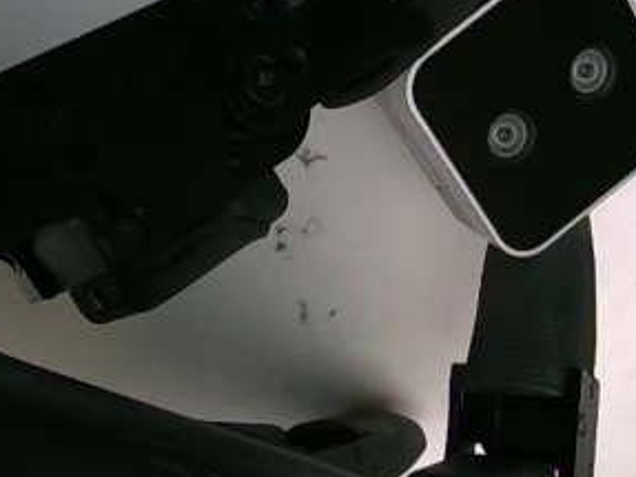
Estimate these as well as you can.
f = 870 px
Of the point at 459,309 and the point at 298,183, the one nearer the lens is the point at 298,183.
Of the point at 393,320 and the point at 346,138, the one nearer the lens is the point at 346,138.
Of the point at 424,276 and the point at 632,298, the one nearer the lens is the point at 424,276.
